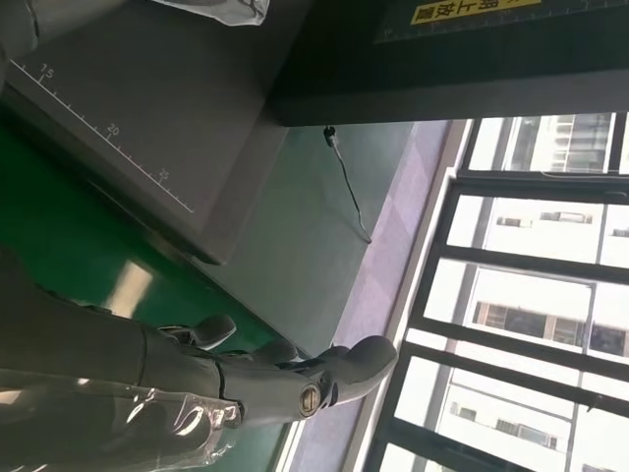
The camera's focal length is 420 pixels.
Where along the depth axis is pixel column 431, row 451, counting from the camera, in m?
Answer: 3.01
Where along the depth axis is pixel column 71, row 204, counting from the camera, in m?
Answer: 0.33
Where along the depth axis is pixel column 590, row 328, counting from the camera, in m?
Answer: 2.97
